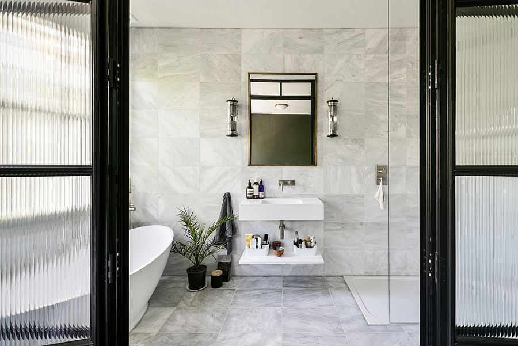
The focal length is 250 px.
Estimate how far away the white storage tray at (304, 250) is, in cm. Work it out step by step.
Edges: (293, 250), (316, 251)
Real size ≈ 21.1 cm
Size in the image = √((316 - 293)² + (251 - 250)²) = 23 px
Depth = focal length × real size / size in the image = 250 × 21.1 / 23 = 229.3 cm
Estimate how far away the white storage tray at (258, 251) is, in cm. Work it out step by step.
Edges: (244, 250), (269, 250)
Real size ≈ 21.7 cm
Size in the image = 269 - 244 = 25 px
Depth = focal length × real size / size in the image = 250 × 21.7 / 25 = 217.0 cm
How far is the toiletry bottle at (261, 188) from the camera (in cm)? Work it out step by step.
Edges: (261, 179), (261, 198)
Real size ≈ 18.8 cm
Size in the image = 198 - 179 = 19 px
Depth = focal length × real size / size in the image = 250 × 18.8 / 19 = 247.4 cm
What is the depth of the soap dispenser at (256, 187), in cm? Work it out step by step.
Edges: (256, 176), (256, 198)
Real size ≈ 21.5 cm
Size in the image = 198 - 176 = 22 px
Depth = focal length × real size / size in the image = 250 × 21.5 / 22 = 244.3 cm
